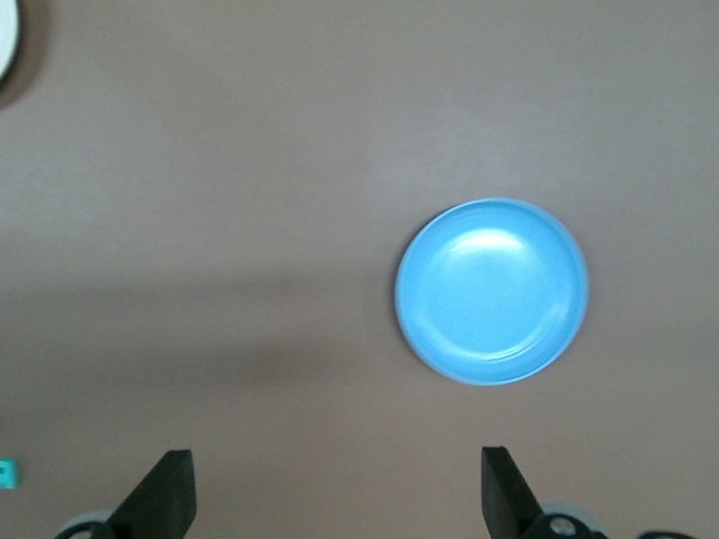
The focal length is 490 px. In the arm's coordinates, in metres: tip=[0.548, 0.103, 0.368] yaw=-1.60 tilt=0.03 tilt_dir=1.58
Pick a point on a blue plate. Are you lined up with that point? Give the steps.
Blue plate: pixel (492, 275)
Going straight down, the gripper lands at: (368, 292)
Gap right in the image ≈ 0.133 m
Gap up in the image ≈ 0.017 m
Image right, in the arm's axes = (cos(yaw), sin(yaw)) = (cos(-1.60), sin(-1.60)) = (-0.029, -1.000)
Image up, in the arm's axes = (-sin(yaw), cos(yaw)) = (1.000, -0.029)
Move = gap right × image right + gap up × image up = 0.133 × (-0.029, -1.000) + 0.017 × (1.000, -0.029) = (0.013, -0.133) m
New position = tip + move = (0.548, 0.103) + (0.013, -0.133) = (0.561, -0.030) m
Length of the move = √(0.013² + (-0.133)²) = 0.134 m
Lined up (within 0.02 m)? 0.134 ≥ 0.02, so no
